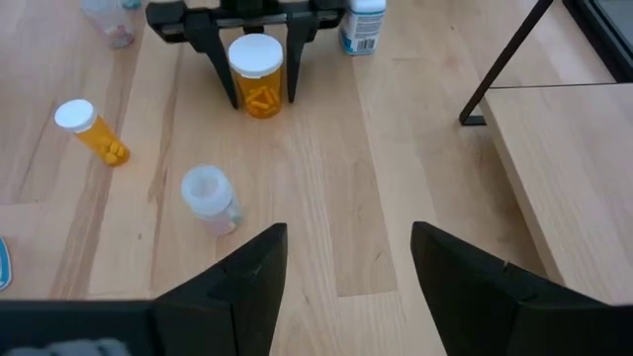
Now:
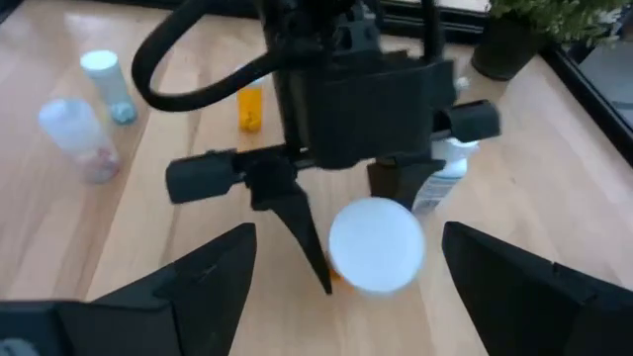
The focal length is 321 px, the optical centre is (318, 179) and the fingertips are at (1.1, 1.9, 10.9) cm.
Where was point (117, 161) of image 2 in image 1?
[131, 32]
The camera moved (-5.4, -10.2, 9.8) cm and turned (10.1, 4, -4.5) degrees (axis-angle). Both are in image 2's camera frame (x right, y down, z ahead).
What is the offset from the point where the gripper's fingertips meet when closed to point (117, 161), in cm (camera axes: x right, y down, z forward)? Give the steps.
Match in image 1: (131, 32)
Lens distortion: small
Corrected for the turn = (131, 32) rotated by (-10.1, -4, 4.5) degrees = (123, 77)
Shift in y = 77 - 161 = -84 px
Pixels from centre = 77 - 179 = -102 px
Depth = (focal length * move down - pixels from centre * move ahead) / shift = (321 * (-10.2) - (-102) * 9.8) / (-84) = (-3274.2 - (-999.6)) / (-84) = -2274.6 / (-84) = 27.1 cm
Right of the camera ≈ -17.2 cm
Down from the camera ≈ -1.5 cm
Offset = (right, down, depth) - fingertips = (-17.2, -1.5, 27.1) - (1.1, 1.9, 10.9) = (-18.3, -3.4, 16.2) cm
Between the fingers? no
